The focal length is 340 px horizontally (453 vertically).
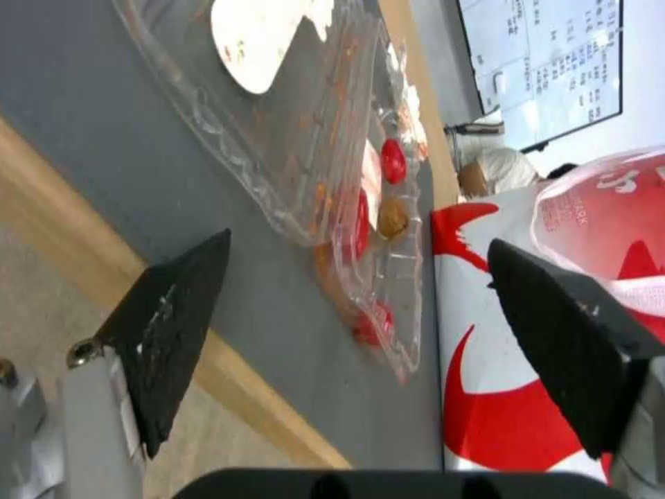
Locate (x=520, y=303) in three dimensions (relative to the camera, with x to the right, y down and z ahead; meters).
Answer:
(0.060, 0.012, 0.107)

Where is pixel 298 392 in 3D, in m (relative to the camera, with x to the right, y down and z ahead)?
(-0.015, 0.048, 0.153)

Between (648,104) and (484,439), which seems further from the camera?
(648,104)

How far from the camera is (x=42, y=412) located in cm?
6.9

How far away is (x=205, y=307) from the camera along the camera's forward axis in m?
0.107

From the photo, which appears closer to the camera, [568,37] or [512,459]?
[512,459]

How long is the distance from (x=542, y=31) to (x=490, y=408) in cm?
308.3

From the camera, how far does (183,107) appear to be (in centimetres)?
12.2

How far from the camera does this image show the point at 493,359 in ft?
1.039

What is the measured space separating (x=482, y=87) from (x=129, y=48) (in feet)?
10.962

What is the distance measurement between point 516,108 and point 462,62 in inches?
22.58

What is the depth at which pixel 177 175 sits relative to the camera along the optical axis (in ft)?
0.378

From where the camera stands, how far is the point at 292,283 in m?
0.162

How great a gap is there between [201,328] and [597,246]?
1.070 ft

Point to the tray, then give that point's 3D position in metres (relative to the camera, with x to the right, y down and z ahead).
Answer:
[305,139], at (-0.015, -0.048, 0.192)

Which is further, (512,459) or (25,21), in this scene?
(512,459)

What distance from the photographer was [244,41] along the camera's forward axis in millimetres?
150

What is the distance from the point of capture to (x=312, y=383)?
0.535ft
